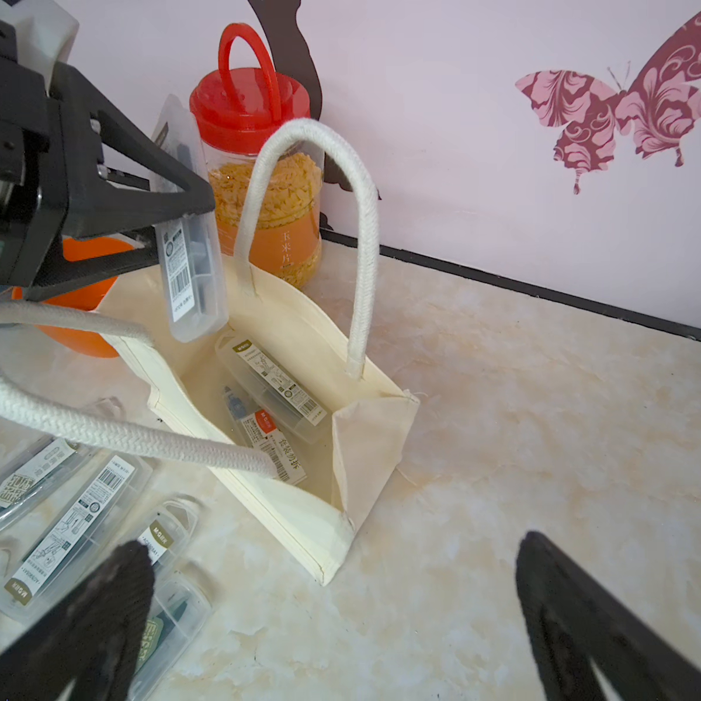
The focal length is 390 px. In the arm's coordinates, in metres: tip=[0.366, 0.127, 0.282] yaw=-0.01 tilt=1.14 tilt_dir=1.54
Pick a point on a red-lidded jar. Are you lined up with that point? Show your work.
Red-lidded jar: pixel (245, 100)
Spot straight below the gripper: (319, 640)
Offset right in the picture ≈ -0.079 m
Offset up in the picture ≈ 0.348 m
Picture right, in the arm's axes = (cos(yaw), sin(yaw)) = (cos(-0.01), sin(-0.01)) = (1.000, -0.010)
Picture up, in the arm's axes = (-sin(yaw), cos(yaw)) = (0.010, 1.000)
Move = offset right * picture right + offset up * picture up = -0.079 * (1.000, -0.010) + 0.348 * (0.010, 1.000) = (-0.076, 0.349) m
Goal = tip + move = (0.366, 0.127) + (-0.076, 0.349) = (0.290, 0.476) m
Distance to move = sqrt((-0.076)^2 + 0.349^2) = 0.357 m
Lined up (within 0.02 m)? 0.357 >= 0.02, so no
